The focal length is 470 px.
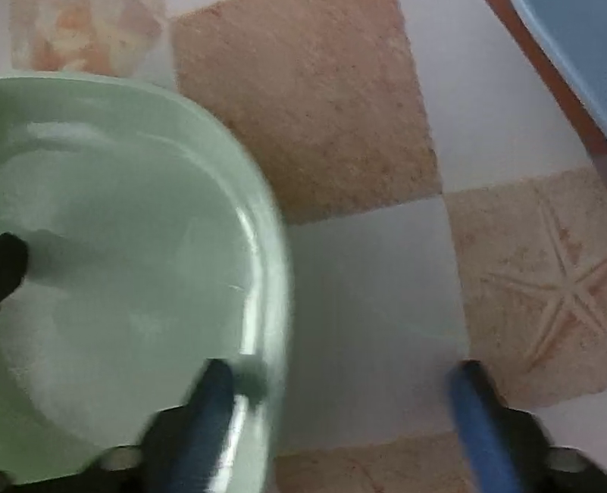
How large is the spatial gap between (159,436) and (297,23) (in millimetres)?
118

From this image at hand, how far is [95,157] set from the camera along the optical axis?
130 mm

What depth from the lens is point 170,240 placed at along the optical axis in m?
0.13

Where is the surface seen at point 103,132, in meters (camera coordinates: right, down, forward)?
(-0.060, -0.034, 0.126)

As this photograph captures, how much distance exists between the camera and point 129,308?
0.14 metres

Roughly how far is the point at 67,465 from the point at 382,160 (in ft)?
0.48

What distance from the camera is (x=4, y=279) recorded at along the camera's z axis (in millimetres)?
122

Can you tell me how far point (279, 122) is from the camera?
0.14m

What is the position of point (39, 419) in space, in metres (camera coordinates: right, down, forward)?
(-0.097, 0.062, 0.142)

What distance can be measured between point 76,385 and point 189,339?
49 millimetres

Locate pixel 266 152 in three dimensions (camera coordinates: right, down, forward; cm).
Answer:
(-1.1, -2.8, 13.7)

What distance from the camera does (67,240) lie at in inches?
5.35

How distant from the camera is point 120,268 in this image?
134 millimetres

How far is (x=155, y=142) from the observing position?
0.12 m

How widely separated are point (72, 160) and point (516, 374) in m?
0.15

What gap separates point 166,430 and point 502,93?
121 mm

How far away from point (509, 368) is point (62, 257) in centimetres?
14.5

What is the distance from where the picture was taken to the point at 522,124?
0.396 feet
